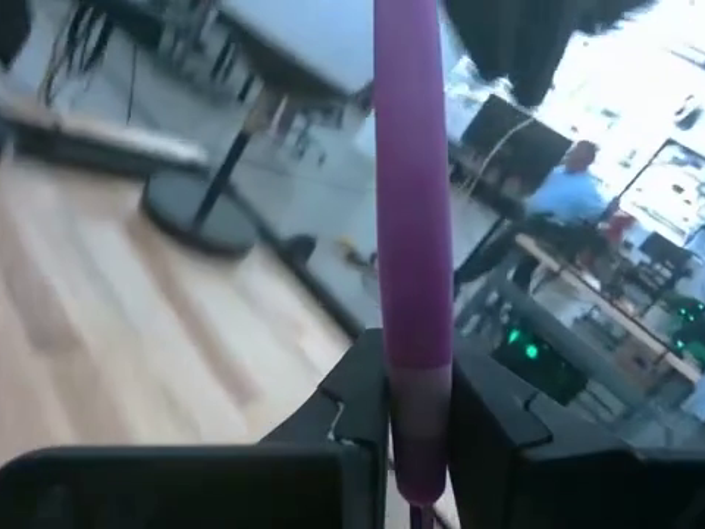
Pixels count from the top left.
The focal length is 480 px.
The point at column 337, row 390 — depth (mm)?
74 mm, roughly.
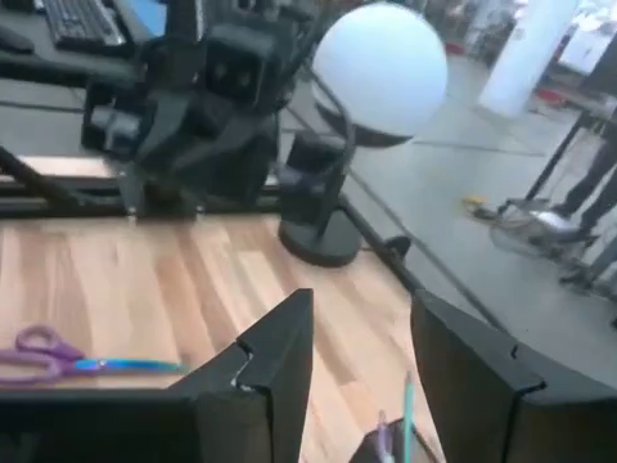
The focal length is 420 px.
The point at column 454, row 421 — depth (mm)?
79 mm, roughly.
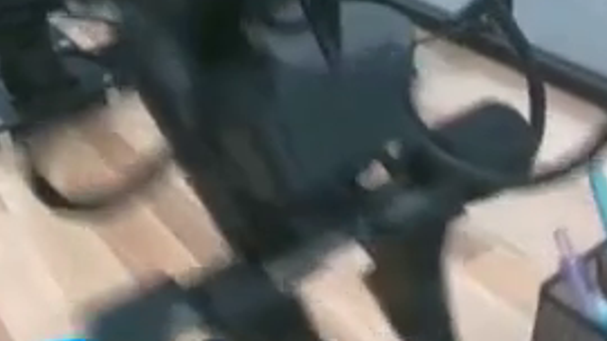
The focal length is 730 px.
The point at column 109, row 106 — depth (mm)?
680 mm, roughly.
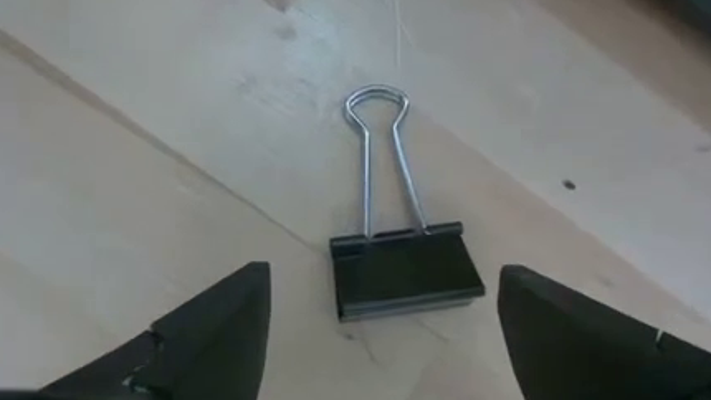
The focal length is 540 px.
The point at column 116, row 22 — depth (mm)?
129 mm, roughly.
